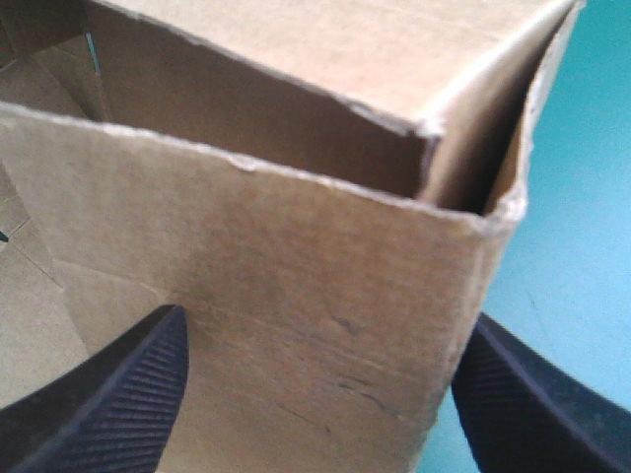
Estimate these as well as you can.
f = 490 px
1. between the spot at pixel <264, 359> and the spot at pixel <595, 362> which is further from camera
The spot at pixel <595, 362>.
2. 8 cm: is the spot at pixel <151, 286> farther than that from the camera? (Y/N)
Y.
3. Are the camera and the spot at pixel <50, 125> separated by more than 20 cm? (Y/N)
N.
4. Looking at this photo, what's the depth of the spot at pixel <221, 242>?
About 9.9 cm.
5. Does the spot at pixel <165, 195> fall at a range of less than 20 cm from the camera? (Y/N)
Y.
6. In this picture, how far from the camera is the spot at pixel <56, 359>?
About 28.1 cm.
